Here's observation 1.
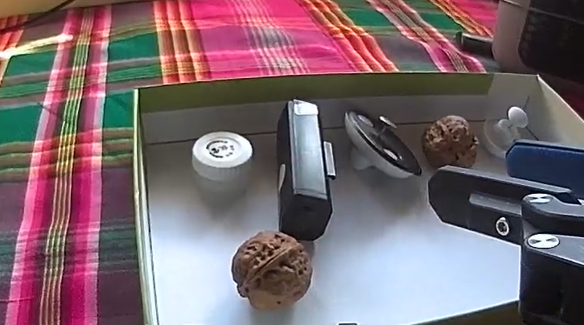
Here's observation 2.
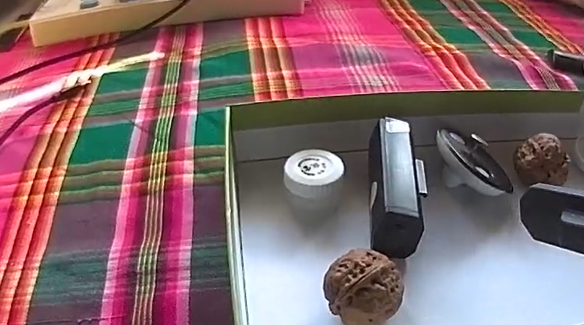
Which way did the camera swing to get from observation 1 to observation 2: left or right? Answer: left
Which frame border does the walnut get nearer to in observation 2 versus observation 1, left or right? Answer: right
